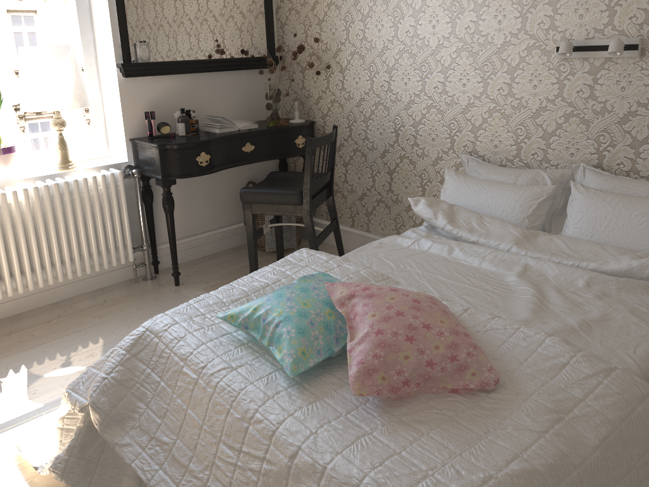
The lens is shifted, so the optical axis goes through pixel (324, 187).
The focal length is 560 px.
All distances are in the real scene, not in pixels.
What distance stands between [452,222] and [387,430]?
1.27 metres

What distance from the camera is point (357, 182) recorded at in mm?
3459

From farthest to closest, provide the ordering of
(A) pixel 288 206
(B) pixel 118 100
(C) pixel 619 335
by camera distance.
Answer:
(B) pixel 118 100 → (A) pixel 288 206 → (C) pixel 619 335

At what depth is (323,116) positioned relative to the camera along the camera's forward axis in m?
3.58

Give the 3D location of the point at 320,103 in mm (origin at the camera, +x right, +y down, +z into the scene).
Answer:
(-26, -537, 3573)

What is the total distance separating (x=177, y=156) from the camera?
117 inches

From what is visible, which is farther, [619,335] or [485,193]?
[485,193]

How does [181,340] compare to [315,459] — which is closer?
[315,459]

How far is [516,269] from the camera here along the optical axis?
76.1 inches

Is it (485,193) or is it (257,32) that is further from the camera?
(257,32)

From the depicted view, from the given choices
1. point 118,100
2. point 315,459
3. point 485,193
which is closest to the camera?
point 315,459

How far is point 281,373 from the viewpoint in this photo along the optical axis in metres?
1.38

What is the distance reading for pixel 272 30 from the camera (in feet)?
12.2

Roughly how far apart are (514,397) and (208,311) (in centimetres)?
92

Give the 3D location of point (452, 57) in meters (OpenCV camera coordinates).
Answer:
(0.64, -0.65, 2.78)

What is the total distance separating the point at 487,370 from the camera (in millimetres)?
1270

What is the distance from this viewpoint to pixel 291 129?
11.3 feet

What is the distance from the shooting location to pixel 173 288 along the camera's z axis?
10.3 ft

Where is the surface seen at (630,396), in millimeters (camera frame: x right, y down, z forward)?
(671, 459, 1225)

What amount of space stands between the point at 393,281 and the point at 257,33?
7.68 feet

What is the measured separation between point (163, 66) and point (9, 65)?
2.57ft

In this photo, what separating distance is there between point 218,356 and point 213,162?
1761 mm

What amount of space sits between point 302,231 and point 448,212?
1741mm
